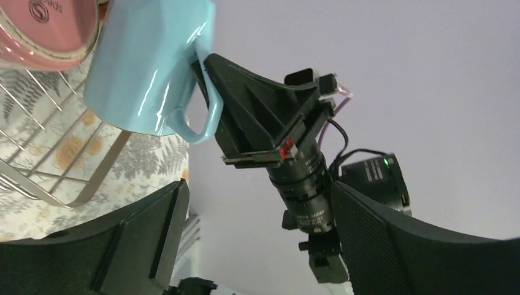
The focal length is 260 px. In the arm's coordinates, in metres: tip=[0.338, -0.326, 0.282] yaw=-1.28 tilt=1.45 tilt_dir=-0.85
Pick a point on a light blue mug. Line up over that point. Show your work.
Light blue mug: at (156, 38)
Where the gripper would land: (8, 163)
Offset right in the image ≈ 0.049 m
Offset up in the image ≈ 0.074 m
Image right, in the arm's axes = (cos(yaw), sin(yaw)) = (cos(-1.28), sin(-1.28)) = (0.287, -0.958)
Image up, in the arm's axes = (-sin(yaw), cos(yaw)) = (0.958, 0.287)
Move = offset right × image right + offset up × image up = 0.049 × (0.287, -0.958) + 0.074 × (0.958, 0.287) = (0.085, -0.026) m
Target = tip + move = (0.338, -0.326) + (0.085, -0.026) = (0.423, -0.352) m
Distance to move = √(0.085² + (-0.026)²) = 0.089 m
Lined up before moving (within 0.02 m)? 0.089 ≥ 0.02, so no
